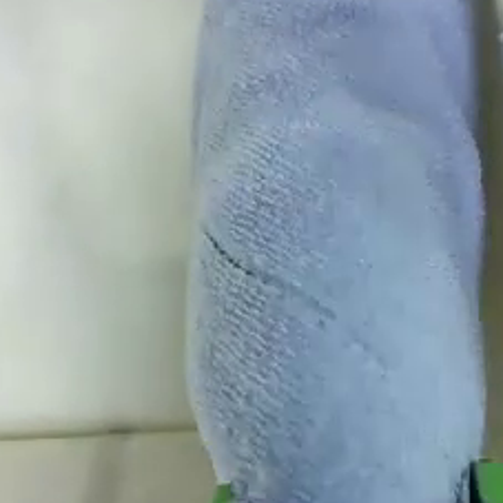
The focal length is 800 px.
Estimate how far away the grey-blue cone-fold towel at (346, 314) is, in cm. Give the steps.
Actual size ≈ 5.1 cm
Edge pixels: (189, 314), (477, 314)
Size in pixels = 477 − 189 = 288 px
Depth = focal length × actual size ÷ size in pixels = 800 × 5.1 ÷ 288 = 14.2 cm
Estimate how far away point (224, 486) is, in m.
0.136
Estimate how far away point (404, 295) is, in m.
0.131
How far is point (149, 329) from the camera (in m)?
0.300
